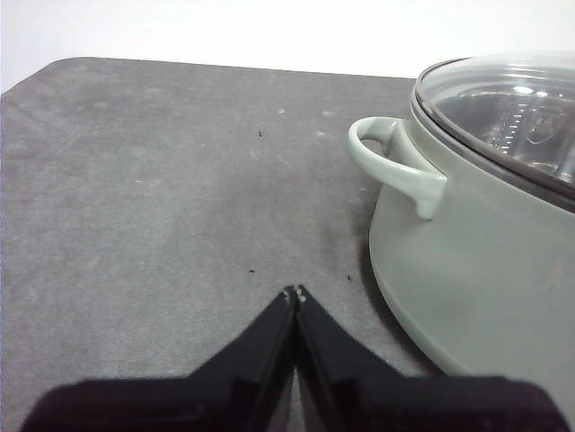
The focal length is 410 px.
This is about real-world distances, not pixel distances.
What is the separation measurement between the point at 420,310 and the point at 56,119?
0.475 metres

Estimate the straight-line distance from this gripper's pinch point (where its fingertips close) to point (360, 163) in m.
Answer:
0.097

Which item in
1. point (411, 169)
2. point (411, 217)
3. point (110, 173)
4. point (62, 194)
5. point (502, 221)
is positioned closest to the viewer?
point (502, 221)

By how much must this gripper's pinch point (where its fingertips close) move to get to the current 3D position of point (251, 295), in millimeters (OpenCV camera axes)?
(-30, 28, 153)

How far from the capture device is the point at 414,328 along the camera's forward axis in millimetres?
236

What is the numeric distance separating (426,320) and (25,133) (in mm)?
464

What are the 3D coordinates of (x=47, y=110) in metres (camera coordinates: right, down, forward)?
(-0.309, -0.133, 0.513)

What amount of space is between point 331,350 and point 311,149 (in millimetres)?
406

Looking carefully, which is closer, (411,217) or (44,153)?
(411,217)

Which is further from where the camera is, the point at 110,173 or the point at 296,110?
the point at 296,110

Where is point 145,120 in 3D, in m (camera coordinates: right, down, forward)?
(-0.186, -0.120, 0.510)

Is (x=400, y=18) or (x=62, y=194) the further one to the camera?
(x=400, y=18)

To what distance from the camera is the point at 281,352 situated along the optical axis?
99 mm

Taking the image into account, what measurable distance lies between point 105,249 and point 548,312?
0.940ft

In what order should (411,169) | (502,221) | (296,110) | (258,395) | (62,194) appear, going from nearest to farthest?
(258,395) → (502,221) → (411,169) → (62,194) → (296,110)

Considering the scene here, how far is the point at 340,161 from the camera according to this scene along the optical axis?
0.462m

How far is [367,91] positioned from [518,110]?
389mm

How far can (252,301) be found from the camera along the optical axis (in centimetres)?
28.2

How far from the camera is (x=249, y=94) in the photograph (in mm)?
619

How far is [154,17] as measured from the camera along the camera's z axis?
68.3 cm

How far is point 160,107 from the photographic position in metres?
0.547

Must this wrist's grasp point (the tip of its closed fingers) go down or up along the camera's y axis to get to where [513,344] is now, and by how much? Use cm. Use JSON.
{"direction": "down", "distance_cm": 3.1}

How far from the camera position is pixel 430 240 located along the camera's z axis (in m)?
0.207

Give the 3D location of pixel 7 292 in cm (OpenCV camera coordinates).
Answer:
(-19.0, 5.0, 27.1)

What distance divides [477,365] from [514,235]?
0.076 meters

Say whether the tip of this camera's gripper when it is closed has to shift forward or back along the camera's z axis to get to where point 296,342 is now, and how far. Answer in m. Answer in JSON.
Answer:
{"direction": "back", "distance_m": 0.019}

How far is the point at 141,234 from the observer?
1.082 ft
